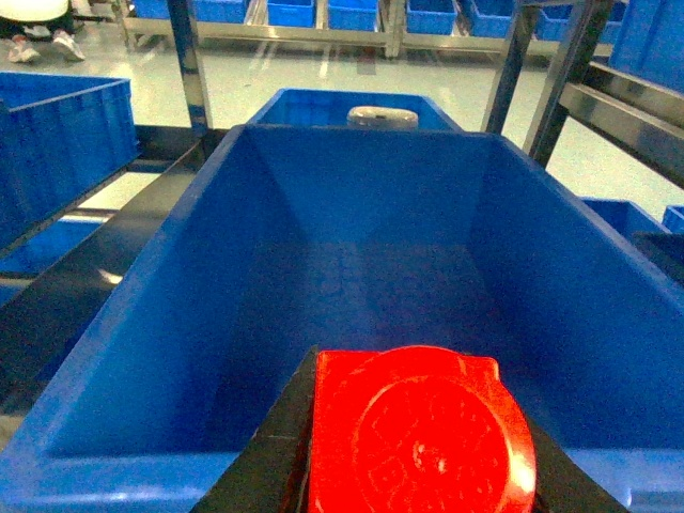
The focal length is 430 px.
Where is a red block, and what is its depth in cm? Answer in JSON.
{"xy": [422, 433], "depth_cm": 6.5}
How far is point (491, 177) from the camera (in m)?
0.573
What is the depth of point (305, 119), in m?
0.969
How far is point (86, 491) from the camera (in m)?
0.151
